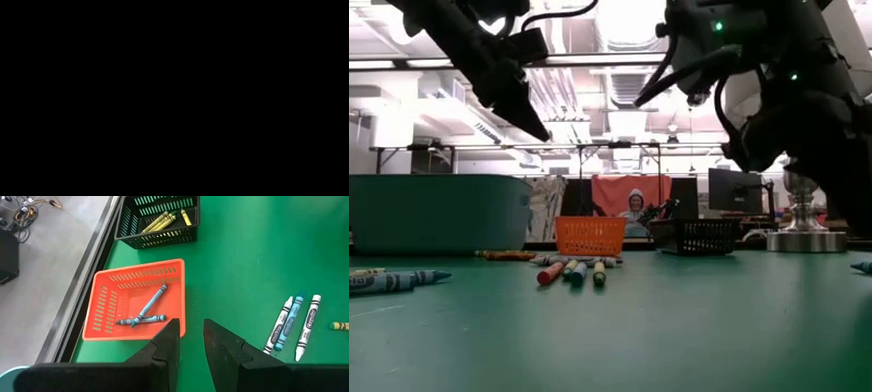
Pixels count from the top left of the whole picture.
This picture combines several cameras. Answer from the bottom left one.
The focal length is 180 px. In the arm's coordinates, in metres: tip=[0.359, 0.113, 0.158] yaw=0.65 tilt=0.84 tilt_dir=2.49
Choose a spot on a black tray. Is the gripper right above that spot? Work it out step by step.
Black tray: pixel (158, 234)
Going straight down, the gripper lands at: (216, 356)
Error right in the image ≈ -0.074 m
Error up in the image ≈ 0.200 m
Image right, in the arm's axes = (cos(yaw), sin(yaw)) = (cos(0.65), sin(0.65)) = (0.796, 0.605)
Image up, in the arm's axes = (-sin(yaw), cos(yaw)) = (-0.605, 0.796)
Move = error right × image right + error up × image up = -0.074 × (0.796, 0.605) + 0.200 × (-0.605, 0.796) = (-0.180, 0.114) m
Goal = tip + move = (0.359, 0.113) + (-0.180, 0.114) = (0.179, 0.227) m
Length of the move = √((-0.180)² + 0.114²) = 0.213 m
Lined up (within 0.02 m)? 0.213 ≥ 0.02, so no
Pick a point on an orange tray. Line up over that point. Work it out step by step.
Orange tray: pixel (106, 307)
Going straight down, the gripper lands at: (216, 356)
Error right in the image ≈ -0.172 m
Error up in the image ≈ 0.082 m
Image right, in the arm's axes = (cos(yaw), sin(yaw)) = (cos(0.65), sin(0.65)) = (0.796, 0.605)
Image up, in the arm's axes = (-sin(yaw), cos(yaw)) = (-0.605, 0.796)
Move = error right × image right + error up × image up = -0.172 × (0.796, 0.605) + 0.082 × (-0.605, 0.796) = (-0.187, -0.039) m
Goal = tip + move = (0.359, 0.113) + (-0.187, -0.039) = (0.172, 0.074) m
Length of the move = √((-0.187)² + (-0.039)²) = 0.191 m
Lined up before the move (within 0.02 m)? 0.191 ≥ 0.02, so no
